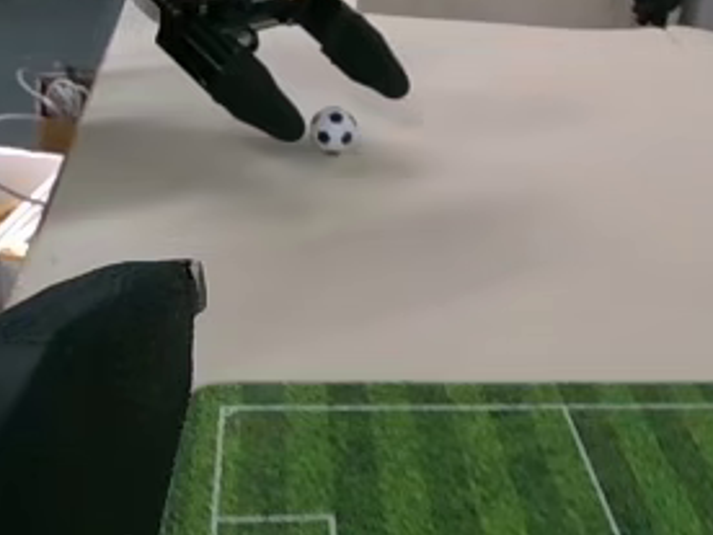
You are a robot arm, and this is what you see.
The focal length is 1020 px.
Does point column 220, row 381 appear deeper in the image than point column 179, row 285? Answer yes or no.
Yes.
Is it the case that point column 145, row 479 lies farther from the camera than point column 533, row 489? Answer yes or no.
No.
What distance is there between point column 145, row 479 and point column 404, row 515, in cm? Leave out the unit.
18.5
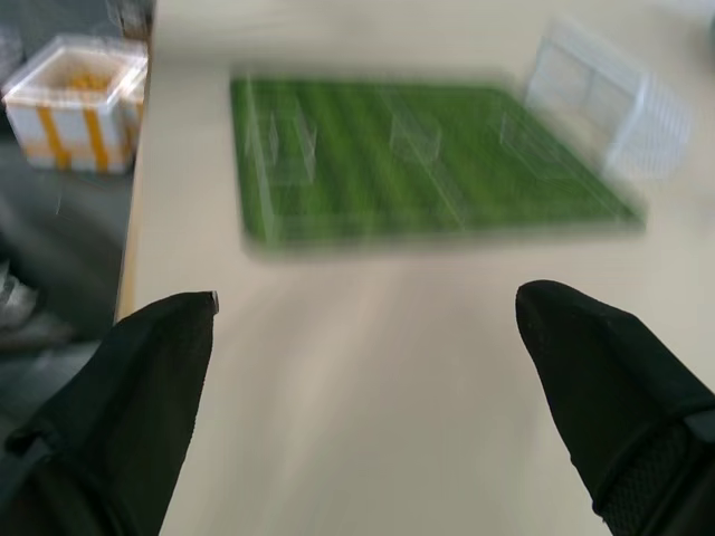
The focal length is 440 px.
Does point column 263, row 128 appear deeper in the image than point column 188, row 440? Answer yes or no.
Yes.
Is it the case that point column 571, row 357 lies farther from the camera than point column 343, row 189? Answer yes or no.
No.
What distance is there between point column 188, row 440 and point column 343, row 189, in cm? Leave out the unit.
17.6
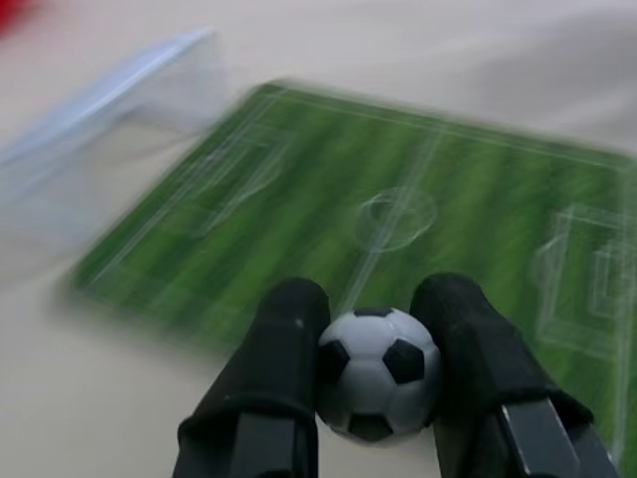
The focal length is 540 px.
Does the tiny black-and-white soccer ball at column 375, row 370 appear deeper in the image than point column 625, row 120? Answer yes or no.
No.
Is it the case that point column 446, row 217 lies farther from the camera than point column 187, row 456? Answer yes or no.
Yes.
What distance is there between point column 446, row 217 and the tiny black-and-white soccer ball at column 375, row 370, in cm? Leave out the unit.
18.8
